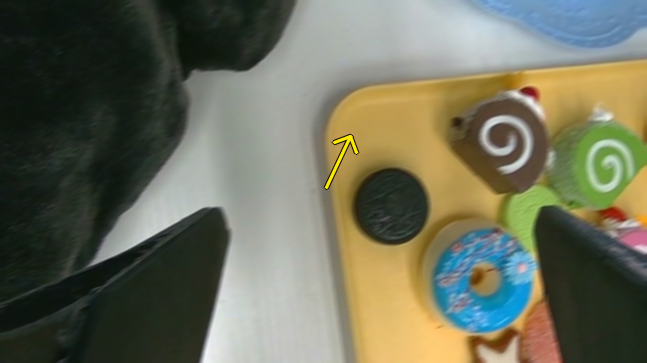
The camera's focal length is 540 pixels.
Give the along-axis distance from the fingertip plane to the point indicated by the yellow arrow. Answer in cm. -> 13.8 cm
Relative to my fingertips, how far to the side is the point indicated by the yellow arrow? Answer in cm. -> Left: 2.0 cm
